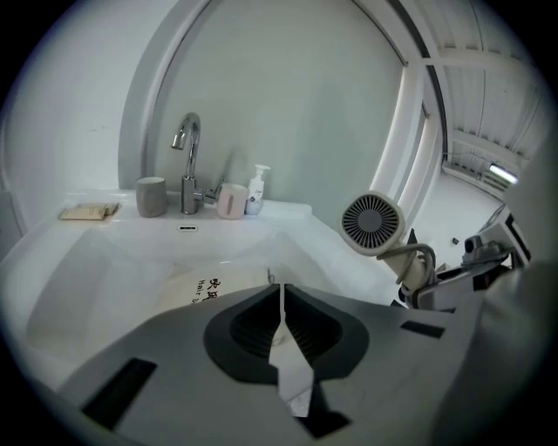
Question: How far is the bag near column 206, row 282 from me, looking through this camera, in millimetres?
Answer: 269 millimetres.

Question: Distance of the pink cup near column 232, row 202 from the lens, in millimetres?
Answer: That's 354 millimetres.

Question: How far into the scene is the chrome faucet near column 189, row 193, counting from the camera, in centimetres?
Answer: Close to 32.0 centimetres.

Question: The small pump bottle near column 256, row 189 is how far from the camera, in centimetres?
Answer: 41.0 centimetres or so.

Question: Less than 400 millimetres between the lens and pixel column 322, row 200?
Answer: No

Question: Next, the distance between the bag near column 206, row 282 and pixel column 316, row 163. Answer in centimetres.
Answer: 75.7 centimetres

